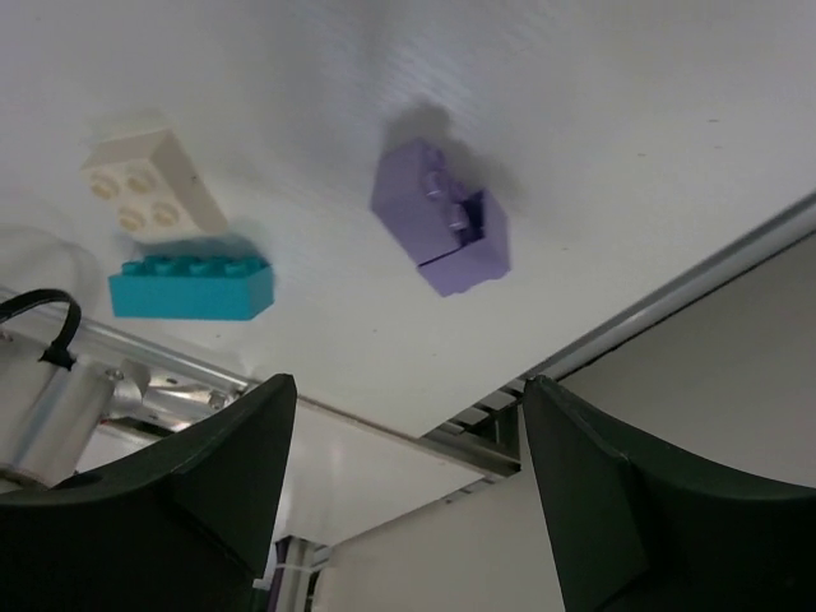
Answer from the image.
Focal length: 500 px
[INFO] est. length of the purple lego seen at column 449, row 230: 0.06 meters
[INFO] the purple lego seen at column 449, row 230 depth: 0.18 meters
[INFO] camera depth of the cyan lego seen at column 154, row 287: 0.22 meters
